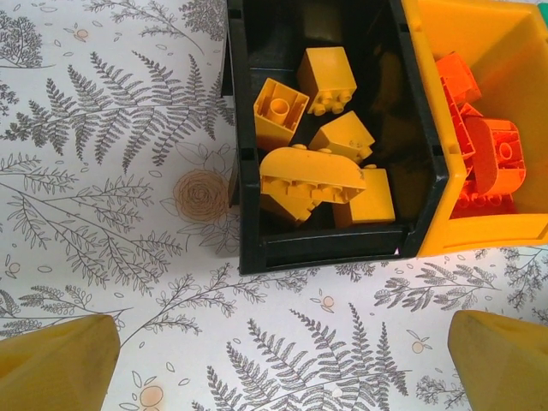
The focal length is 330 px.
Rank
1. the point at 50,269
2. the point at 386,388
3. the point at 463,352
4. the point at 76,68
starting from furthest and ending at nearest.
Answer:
the point at 76,68 → the point at 386,388 → the point at 50,269 → the point at 463,352

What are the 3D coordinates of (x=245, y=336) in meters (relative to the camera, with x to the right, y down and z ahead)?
(-0.021, 0.085, 0.217)

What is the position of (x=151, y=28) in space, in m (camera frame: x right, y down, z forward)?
(-0.103, -0.145, 0.270)

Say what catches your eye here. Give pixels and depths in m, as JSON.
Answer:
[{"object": "black bin", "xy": [244, 171], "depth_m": 0.166}]

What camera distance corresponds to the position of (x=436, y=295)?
0.253 metres

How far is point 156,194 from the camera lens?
232mm

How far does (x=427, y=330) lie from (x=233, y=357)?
142mm

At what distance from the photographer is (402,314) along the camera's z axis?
0.797 feet

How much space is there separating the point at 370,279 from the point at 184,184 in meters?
0.152

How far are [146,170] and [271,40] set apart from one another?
0.434 feet

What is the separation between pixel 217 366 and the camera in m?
0.208

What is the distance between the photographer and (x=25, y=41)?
245mm

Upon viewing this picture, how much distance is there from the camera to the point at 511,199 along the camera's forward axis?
273 mm

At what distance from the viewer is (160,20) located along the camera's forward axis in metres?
0.274

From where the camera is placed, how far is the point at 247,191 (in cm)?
16.6

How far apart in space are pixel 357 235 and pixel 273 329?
0.084 metres

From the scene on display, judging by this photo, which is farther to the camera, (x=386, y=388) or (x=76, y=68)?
(x=76, y=68)

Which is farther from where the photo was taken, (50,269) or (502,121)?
(502,121)
